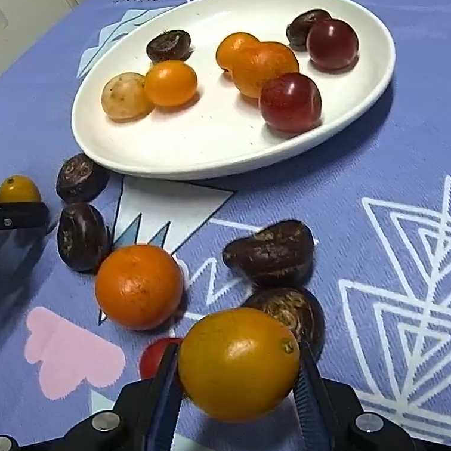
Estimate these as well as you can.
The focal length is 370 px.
- If the orange seen at (139, 283) swapped spots with whatever lies at the centre of the frame, would the orange seen at (139, 283) head left or right?
= right
- In the camera's image, would moving the orange seen at (139, 283) straight to the right head it toward the dark wrinkled fruit seen at (274, 256)?
= yes
